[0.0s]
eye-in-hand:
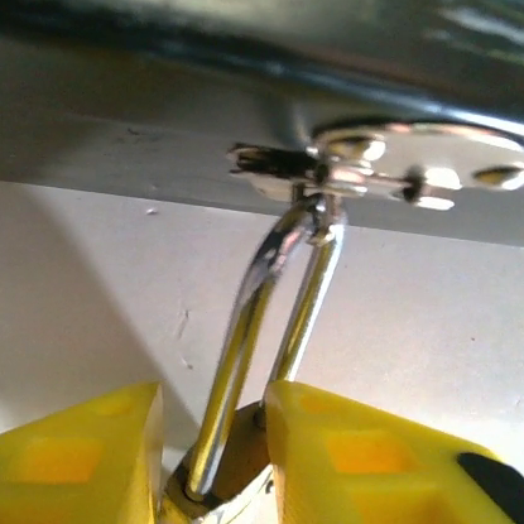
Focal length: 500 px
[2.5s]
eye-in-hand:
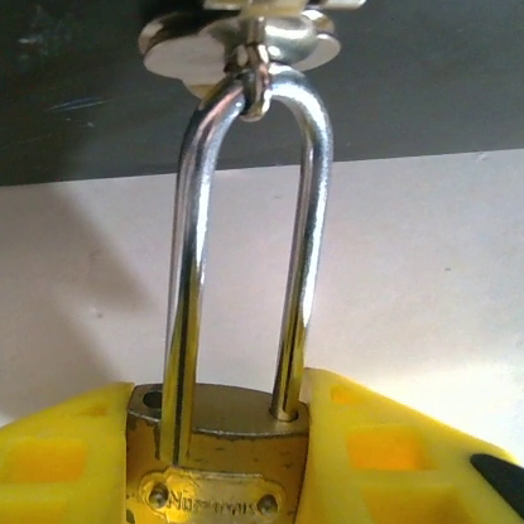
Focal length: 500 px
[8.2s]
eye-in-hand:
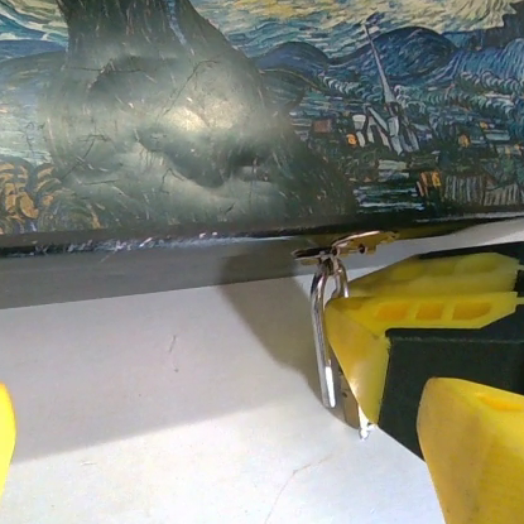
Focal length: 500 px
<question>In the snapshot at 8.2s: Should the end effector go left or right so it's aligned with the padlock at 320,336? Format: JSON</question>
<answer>{"result": "right"}</answer>
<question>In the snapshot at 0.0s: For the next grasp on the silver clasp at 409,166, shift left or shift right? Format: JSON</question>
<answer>{"result": "right"}</answer>
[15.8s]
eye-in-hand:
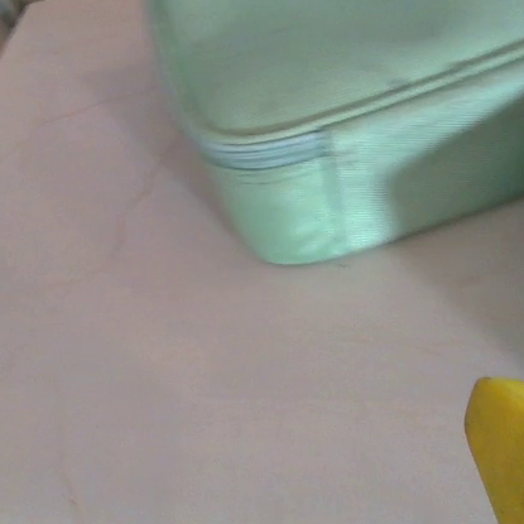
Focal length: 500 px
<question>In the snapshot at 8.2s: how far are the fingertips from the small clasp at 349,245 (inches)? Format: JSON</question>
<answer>{"result_in": 2.7}</answer>
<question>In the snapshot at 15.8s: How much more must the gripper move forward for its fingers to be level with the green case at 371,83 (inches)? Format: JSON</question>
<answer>{"result_in": 4.7}</answer>
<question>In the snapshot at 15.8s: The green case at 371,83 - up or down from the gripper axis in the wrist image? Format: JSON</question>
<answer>{"result": "up"}</answer>
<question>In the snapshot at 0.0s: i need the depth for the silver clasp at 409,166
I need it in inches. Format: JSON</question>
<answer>{"result_in": 2.5}</answer>
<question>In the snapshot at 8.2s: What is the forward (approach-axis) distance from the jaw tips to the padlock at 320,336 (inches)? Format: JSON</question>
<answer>{"result_in": 3.4}</answer>
